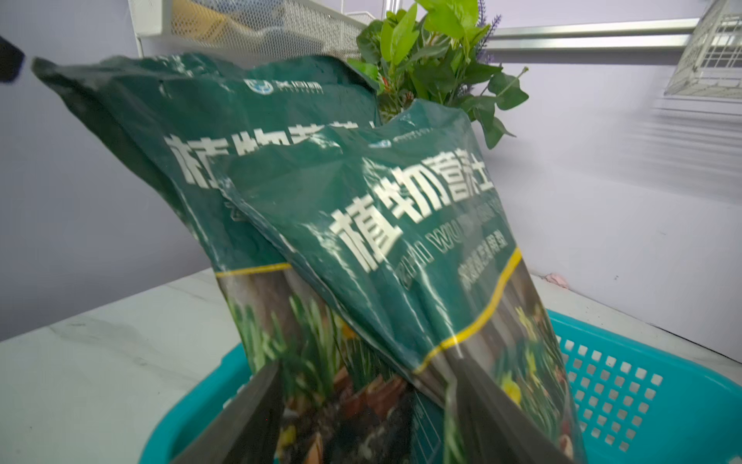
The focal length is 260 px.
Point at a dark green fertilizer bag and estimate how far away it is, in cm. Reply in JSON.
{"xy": [377, 208], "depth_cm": 12.7}
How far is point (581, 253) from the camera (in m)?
0.460
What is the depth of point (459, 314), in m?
0.114
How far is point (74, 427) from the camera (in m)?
0.219
